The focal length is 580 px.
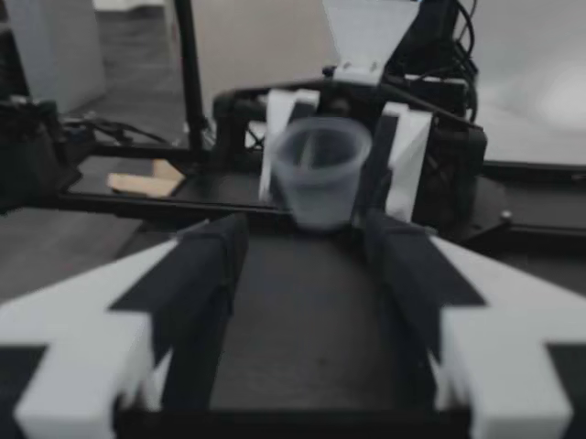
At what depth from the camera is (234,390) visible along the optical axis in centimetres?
44.8

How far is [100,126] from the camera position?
90.1cm

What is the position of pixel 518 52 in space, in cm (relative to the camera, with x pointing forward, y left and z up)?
(84.9, -33.3, 25.7)

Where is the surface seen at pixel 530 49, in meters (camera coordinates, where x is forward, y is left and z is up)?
(0.843, -0.348, 0.259)

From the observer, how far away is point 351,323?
519 mm

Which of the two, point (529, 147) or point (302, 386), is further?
point (529, 147)

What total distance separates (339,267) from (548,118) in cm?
48.5

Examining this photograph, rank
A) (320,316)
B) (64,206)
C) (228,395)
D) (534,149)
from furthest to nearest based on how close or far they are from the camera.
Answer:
1. (534,149)
2. (64,206)
3. (320,316)
4. (228,395)

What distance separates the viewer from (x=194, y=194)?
0.782 meters

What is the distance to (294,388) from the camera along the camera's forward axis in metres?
0.449

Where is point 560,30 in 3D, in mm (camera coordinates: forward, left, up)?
(818, -380, 279)

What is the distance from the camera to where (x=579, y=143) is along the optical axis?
0.875m

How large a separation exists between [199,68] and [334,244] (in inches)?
13.90

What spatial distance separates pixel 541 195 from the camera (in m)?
0.758

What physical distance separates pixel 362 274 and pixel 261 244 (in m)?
0.126

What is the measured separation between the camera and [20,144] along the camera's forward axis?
69.8 centimetres

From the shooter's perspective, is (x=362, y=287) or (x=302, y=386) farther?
(x=362, y=287)

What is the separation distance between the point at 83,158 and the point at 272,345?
19.46 inches

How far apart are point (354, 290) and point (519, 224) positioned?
0.224 meters

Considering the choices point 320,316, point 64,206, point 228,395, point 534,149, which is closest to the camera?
point 228,395

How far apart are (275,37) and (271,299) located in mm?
459

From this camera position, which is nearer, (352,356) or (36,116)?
(352,356)

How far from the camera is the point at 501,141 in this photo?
88.5 centimetres
